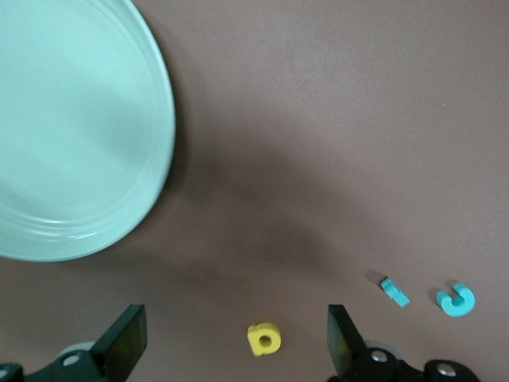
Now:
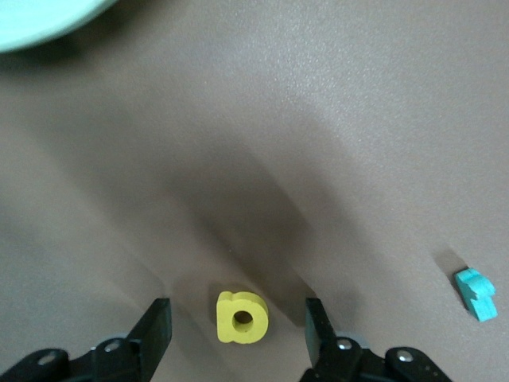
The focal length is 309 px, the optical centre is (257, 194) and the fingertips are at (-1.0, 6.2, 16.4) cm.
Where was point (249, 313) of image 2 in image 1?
[268, 335]
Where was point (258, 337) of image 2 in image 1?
[276, 349]
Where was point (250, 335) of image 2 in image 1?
[270, 348]
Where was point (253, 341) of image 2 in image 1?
[273, 351]
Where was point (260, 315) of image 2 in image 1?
[274, 335]
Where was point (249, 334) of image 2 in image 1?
[270, 348]
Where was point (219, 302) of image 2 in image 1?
[249, 333]
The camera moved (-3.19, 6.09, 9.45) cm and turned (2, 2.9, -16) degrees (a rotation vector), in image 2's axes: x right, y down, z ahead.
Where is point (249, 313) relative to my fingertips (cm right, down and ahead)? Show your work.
Match in image 1: (268, 335)
Lens distortion: small
Corrected for the turn = (268, 335) rotated by (-2, -2.9, 16) degrees = (211, 344)
Disparity in x = 211 − 249 = -38 px
Pixels from centre = 211 − 257 = -46 px
Depth = (focal length × move right − pixels from centre × move ahead) ÷ disparity = (309 × (-3.19) − (-46) × 9.45) ÷ (-38) = (-985.71 − (-434.7)) ÷ (-38) = -551.01 ÷ (-38) = 14.5 cm
Right of the camera = (x − centre x) × depth ÷ focal length = (249 − 257) × 14.5 ÷ 309 = -0.4 cm
Down from the camera = (y − centre y) × depth ÷ focal length = (313 − 194) × 14.5 ÷ 309 = 5.6 cm
From the fingertips = (right, down, depth) − fingertips = (-0.4, 5.6, 14.5) − (-1.0, 6.2, 16.4) = (0.6, -0.6, -1.9) cm
If I closed now, would that point be between the fingertips? yes
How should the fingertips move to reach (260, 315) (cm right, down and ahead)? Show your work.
Match in image 1: (274, 335)
Lens distortion: small
Corrected for the turn = (274, 335) rotated by (-2, -2.9, 16) degrees = (217, 345)
Disparity in x = 217 − 260 = -43 px
Pixels from centre = 217 − 257 = -40 px
Depth = (focal length × move right − pixels from centre × move ahead) ÷ disparity = (309 × (-3.19) − (-40) × 9.45) ÷ (-43) = (-985.71 − (-378)) ÷ (-43) = -607.71 ÷ (-43) = 14.1 cm
Right of the camera = (x − centre x) × depth ÷ focal length = (260 − 257) × 14.1 ÷ 309 = 0.1 cm
Down from the camera = (y − centre y) × depth ÷ focal length = (315 − 194) × 14.1 ÷ 309 = 5.5 cm
From the fingertips = (right, down, depth) − fingertips = (0.1, 5.5, 14.1) − (-1.0, 6.2, 16.4) = (1.1, -0.7, -2.3) cm
If I closed now, would that point be between the fingertips? yes
